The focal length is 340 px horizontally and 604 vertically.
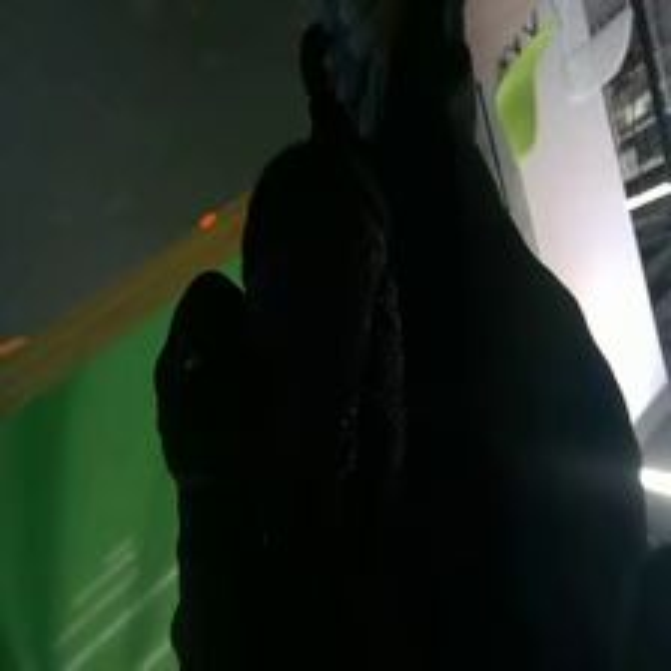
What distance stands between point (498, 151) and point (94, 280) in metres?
2.736

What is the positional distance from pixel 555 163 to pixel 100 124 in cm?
310.9

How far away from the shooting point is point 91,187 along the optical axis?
0.555 ft

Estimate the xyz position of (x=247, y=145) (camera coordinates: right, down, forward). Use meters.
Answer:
(-0.062, -0.072, 0.229)

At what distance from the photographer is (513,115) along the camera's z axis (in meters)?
2.521

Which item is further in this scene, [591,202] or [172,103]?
[591,202]

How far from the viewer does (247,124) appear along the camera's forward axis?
0.691 feet

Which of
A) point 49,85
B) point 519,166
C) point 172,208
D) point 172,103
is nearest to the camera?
point 49,85

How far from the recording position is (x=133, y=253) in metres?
0.242

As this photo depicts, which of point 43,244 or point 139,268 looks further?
point 139,268

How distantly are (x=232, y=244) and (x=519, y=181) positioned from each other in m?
2.693

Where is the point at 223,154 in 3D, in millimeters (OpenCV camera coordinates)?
(-75, -65, 219)

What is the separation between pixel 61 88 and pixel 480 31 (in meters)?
0.335

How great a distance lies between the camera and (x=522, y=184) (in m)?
2.523

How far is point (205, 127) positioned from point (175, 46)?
0.049m

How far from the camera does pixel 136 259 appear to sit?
25.1 centimetres

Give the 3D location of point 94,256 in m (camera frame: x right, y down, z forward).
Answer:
(-0.156, -0.028, 0.214)

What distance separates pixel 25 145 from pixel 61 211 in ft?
0.136

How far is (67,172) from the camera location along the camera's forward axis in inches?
6.03

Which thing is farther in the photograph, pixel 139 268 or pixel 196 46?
pixel 139 268

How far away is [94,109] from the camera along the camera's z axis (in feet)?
0.453

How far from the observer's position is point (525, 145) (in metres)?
2.533

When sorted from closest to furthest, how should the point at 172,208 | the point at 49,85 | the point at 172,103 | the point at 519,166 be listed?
the point at 49,85 < the point at 172,103 < the point at 172,208 < the point at 519,166
